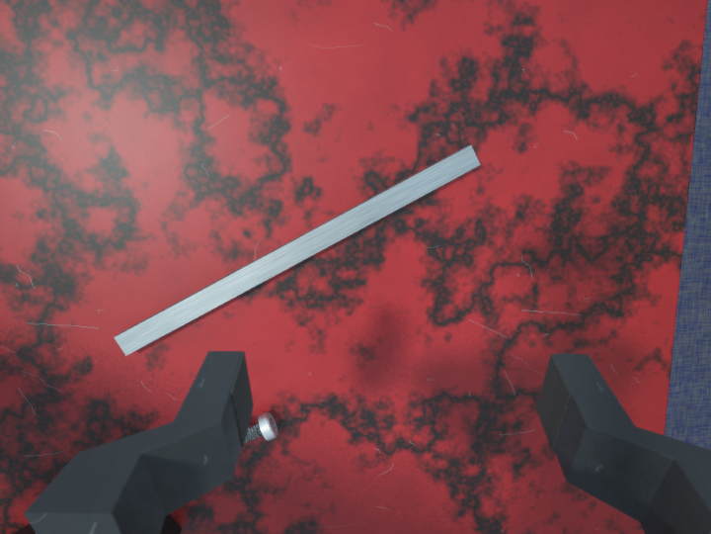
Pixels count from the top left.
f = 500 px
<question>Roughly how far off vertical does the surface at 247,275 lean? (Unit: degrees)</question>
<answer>Approx. 90°.</answer>
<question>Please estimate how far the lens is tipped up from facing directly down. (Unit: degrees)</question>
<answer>Approx. 10°.</answer>
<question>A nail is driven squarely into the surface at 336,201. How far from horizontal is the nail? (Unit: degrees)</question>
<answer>Approx. 90°.</answer>
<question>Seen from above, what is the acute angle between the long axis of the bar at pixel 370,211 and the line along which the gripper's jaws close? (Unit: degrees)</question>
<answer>Approx. 28°.</answer>
